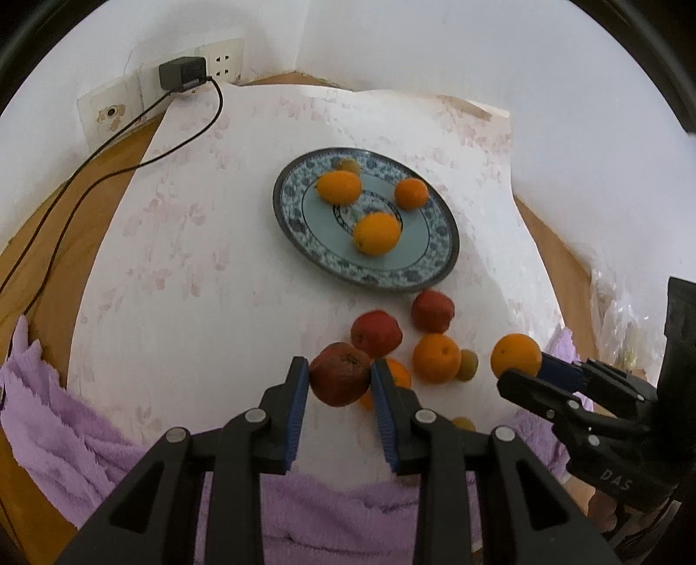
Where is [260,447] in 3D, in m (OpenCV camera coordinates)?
(-0.023, 0.045, 0.069)

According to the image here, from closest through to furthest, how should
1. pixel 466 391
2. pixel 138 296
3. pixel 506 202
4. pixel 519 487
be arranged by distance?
pixel 519 487
pixel 138 296
pixel 466 391
pixel 506 202

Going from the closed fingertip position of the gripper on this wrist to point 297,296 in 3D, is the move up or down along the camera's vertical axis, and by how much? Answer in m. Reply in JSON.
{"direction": "up", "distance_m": 0.035}

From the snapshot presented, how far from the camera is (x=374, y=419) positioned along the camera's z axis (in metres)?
0.164

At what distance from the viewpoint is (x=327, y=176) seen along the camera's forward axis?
215 mm

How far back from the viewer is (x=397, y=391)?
92mm

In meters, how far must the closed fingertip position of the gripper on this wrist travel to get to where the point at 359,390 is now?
0.020

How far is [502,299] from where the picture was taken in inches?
9.49

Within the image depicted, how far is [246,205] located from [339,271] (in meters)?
0.105

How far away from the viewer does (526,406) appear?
10.8 cm

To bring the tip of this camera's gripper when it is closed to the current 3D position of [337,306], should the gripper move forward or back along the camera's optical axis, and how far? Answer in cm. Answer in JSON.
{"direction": "forward", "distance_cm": 6.3}

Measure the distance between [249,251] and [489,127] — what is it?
0.403m

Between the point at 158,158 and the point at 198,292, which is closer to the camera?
the point at 198,292

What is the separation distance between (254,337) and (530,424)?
0.240m

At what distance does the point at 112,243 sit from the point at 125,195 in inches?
2.42

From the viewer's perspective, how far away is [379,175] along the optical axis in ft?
0.877

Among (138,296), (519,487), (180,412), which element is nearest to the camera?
(519,487)

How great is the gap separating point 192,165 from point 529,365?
333mm

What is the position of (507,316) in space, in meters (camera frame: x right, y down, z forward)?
(0.175, 0.021, 0.233)

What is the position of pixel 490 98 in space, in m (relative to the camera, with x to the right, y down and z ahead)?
(0.235, -0.305, 0.273)

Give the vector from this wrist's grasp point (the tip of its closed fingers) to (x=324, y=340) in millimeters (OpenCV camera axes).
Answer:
(-9, -4, 49)

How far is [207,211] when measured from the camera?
0.203 m

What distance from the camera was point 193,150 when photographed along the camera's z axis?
23.3 centimetres

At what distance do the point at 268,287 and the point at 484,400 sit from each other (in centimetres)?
19.7

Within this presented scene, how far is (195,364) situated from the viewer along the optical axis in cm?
15.1

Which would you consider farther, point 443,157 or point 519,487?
point 443,157

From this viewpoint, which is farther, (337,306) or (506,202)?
(506,202)
